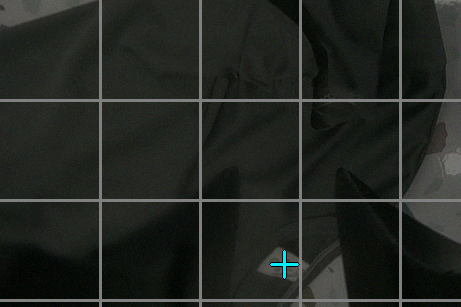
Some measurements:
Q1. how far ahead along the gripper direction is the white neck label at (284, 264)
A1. 3.2 centimetres

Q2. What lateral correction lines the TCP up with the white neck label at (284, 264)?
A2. left by 0.3 centimetres

